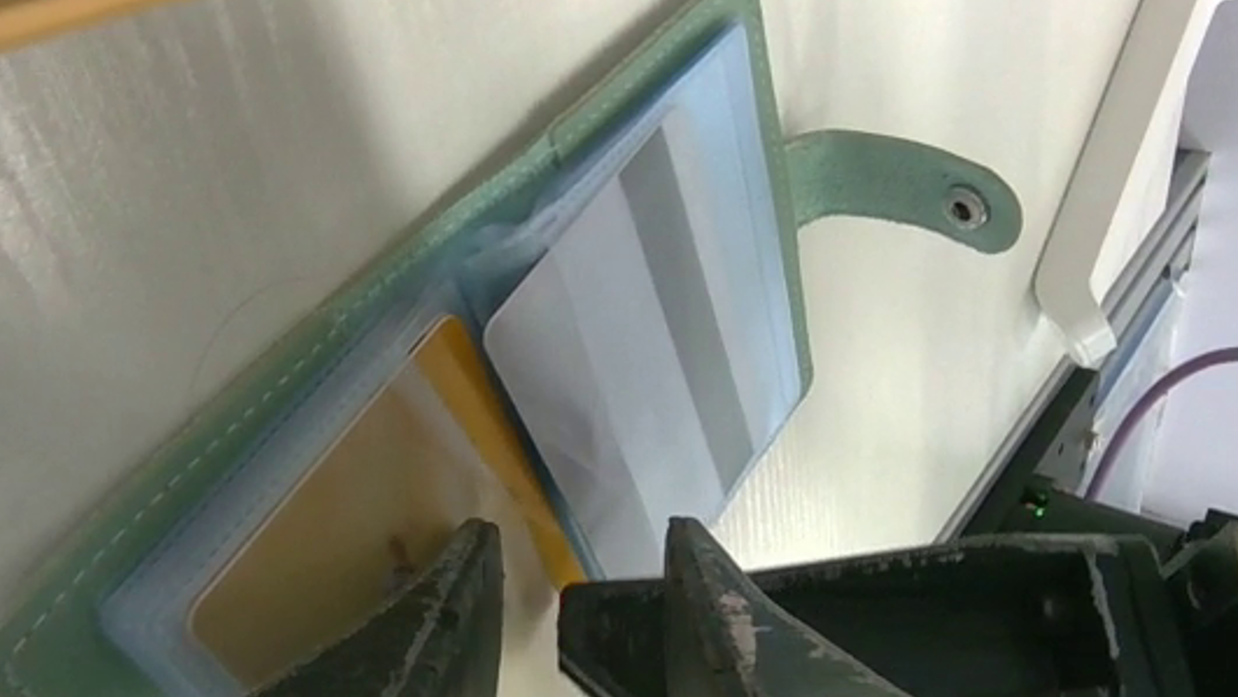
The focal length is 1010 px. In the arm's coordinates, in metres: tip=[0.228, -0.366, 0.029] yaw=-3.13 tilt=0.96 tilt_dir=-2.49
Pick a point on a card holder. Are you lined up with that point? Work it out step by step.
Card holder: pixel (61, 674)
Where the gripper would land if lowered straight down: (516, 512)
Error right in the picture ≈ -0.068 m
Error up in the picture ≈ 0.006 m (measured parallel to the ground, though from here the point appears below the landing spot)
Picture right, in the arm's axes = (cos(yaw), sin(yaw)) = (cos(-3.13), sin(-3.13)) = (-1.000, -0.012)
Picture up, in the arm's axes = (-sin(yaw), cos(yaw)) = (0.012, -1.000)
Move = error right × picture right + error up × picture up = -0.068 × (-1.000, -0.012) + 0.006 × (0.012, -1.000) = (0.068, -0.005) m
Target = tip + move = (0.228, -0.366) + (0.068, -0.005) = (0.296, -0.371) m
Distance to move = √(0.068² + (-0.005)²) = 0.068 m
Lined up (within 0.02 m)? 0.068 ≥ 0.02, so no
